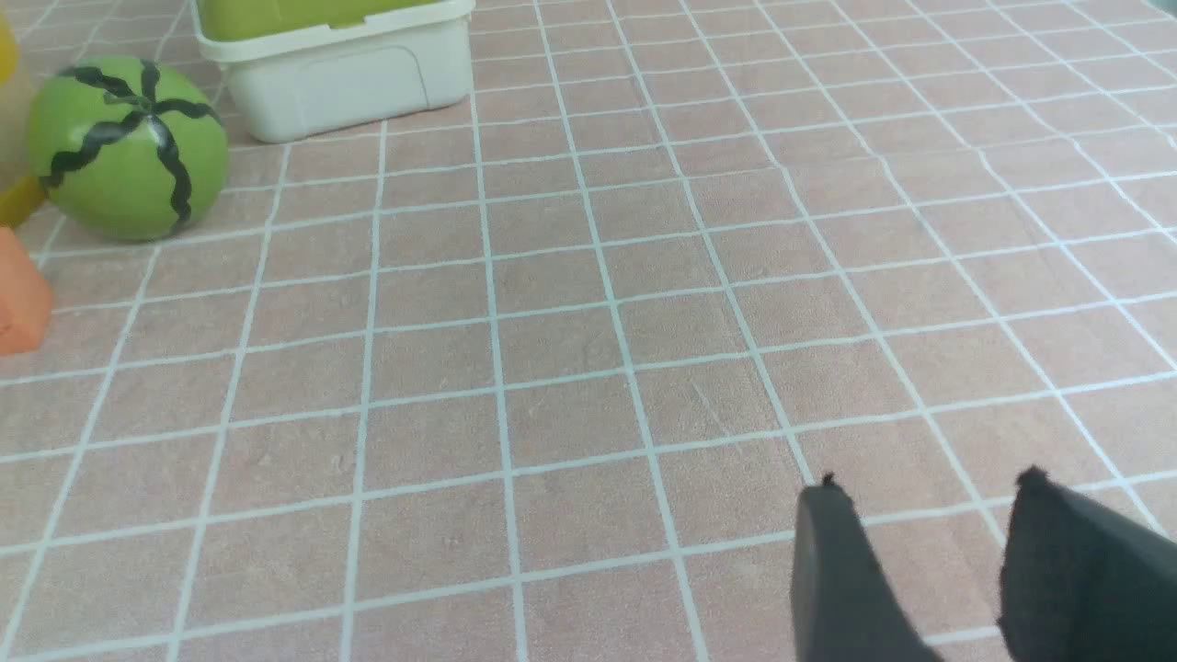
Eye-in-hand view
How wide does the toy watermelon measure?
About 7.4 centimetres
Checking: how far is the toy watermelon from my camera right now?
About 33.4 centimetres
